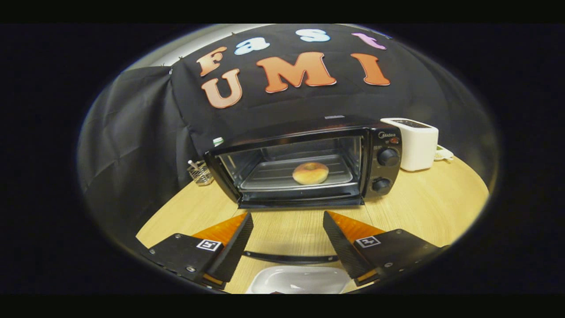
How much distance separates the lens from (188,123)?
2.762 feet

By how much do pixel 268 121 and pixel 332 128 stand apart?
0.584 metres

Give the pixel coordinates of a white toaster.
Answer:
[415, 143]

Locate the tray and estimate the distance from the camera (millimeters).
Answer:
[273,175], 357 millimeters

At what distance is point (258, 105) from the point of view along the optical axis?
27.49 inches

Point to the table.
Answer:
(423, 207)

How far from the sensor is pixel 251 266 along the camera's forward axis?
0.185 m

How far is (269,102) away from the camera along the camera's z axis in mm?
679

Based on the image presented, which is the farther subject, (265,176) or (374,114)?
(374,114)

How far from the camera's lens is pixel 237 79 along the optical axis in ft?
2.046

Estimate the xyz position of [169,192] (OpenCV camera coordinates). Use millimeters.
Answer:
(-842, 228, 771)

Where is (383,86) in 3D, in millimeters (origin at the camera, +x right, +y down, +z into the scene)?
(484, -448, 488)

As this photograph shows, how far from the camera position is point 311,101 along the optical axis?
2.078 feet

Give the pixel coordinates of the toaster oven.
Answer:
(304,161)

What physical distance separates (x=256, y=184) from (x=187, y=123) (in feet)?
3.047

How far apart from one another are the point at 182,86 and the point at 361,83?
113.2cm

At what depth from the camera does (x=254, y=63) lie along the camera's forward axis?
55.7 cm

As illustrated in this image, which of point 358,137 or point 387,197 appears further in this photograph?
point 387,197

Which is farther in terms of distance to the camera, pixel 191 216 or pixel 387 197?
pixel 191 216

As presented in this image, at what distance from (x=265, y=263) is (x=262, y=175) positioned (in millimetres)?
241

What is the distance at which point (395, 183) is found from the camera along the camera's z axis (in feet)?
0.951

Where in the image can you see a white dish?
(300, 281)
